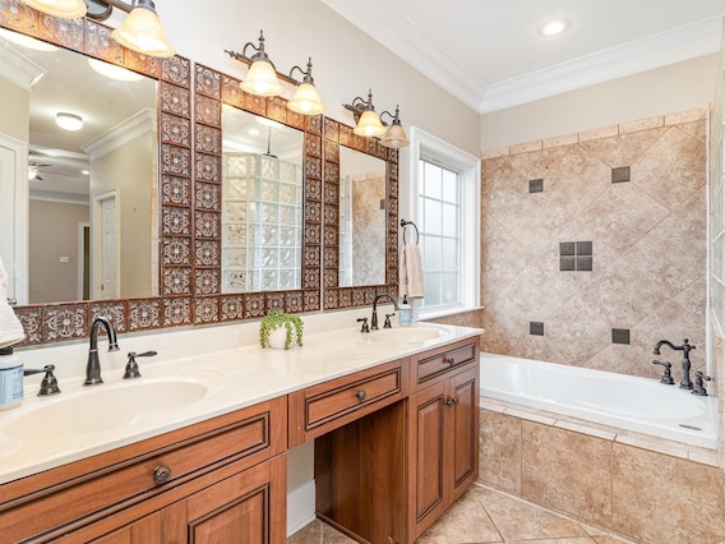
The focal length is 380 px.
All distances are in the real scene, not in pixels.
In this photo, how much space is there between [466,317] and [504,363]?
483 millimetres

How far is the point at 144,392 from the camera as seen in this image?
1182 millimetres

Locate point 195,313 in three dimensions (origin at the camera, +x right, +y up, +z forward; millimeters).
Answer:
(-647, -161, 1494)

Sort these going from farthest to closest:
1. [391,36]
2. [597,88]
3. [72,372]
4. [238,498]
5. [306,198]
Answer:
[597,88], [391,36], [306,198], [72,372], [238,498]

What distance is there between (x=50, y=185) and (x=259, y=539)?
122cm

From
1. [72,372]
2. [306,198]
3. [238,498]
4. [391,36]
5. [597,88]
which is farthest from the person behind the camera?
[597,88]

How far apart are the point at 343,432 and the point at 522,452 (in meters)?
1.06

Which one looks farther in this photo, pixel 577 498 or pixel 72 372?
pixel 577 498

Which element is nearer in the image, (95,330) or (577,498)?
(95,330)

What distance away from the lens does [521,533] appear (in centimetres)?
188

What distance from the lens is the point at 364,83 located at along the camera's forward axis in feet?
7.34

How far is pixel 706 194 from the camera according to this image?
2.43 meters

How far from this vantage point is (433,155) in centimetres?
295

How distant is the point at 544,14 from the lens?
2275 millimetres

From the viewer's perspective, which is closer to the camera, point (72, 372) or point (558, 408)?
point (72, 372)

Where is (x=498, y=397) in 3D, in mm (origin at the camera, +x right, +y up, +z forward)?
(825, -763, 2316)

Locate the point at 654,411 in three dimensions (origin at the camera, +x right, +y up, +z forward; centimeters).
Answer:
(188, -90, 245)

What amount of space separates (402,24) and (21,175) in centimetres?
213

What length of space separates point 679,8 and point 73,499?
3458 mm

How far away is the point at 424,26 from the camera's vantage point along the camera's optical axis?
2399mm

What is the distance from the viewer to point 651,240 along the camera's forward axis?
8.63 feet

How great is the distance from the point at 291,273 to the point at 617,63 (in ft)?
9.11

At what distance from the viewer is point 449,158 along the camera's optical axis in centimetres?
305
